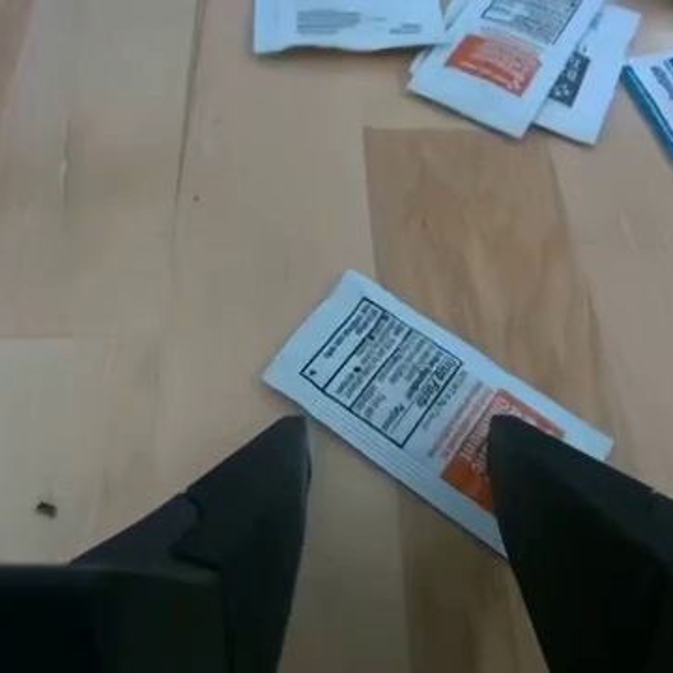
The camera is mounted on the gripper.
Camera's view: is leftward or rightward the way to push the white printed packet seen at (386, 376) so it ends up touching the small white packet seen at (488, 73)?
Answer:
Rightward
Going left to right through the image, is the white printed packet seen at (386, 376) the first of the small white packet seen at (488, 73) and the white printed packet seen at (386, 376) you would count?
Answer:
Yes
